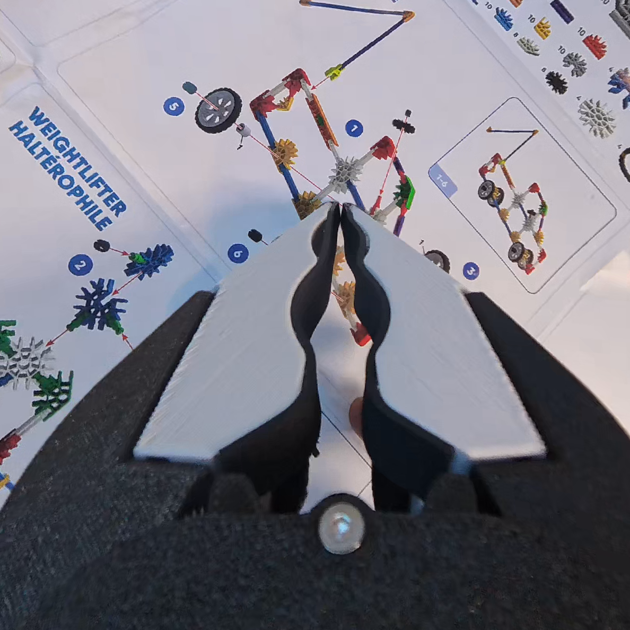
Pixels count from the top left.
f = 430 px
> distance from camera to the point at (23, 173)?
140mm.
> distance camera the point at (400, 97)
154mm.
> What is the distance between the camera and the point at (28, 130)?
140mm.
> What's the distance between the point at (28, 130) and the point at (202, 105)?
56mm.
> Pick the nearer of the point at (504, 324) and the point at (202, 105).
The point at (504, 324).
> Find the distance between the point at (504, 324) and the point at (619, 333).
113mm.
> depth of the point at (343, 364)
154mm.
